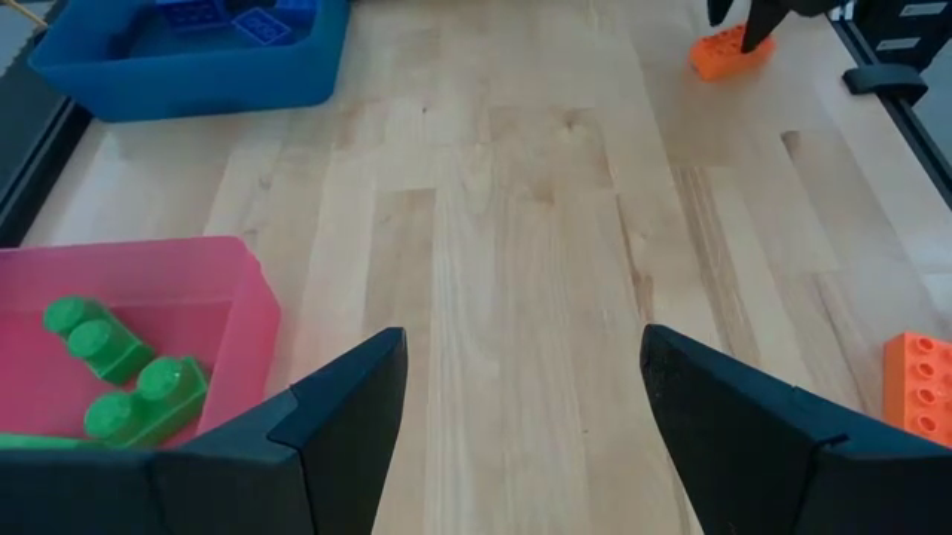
1. Is the small orange studded plastic brick seen at x=719, y=60 the wrong answer to 'which is more to the right in this image, the small orange studded plastic brick seen at x=719, y=60 or the green block seen at x=134, y=418?'
no
2. Suppose the robot wants the small orange studded plastic brick seen at x=719, y=60 to leave its view as fast as possible. Should it rotate the camera right or left?
left
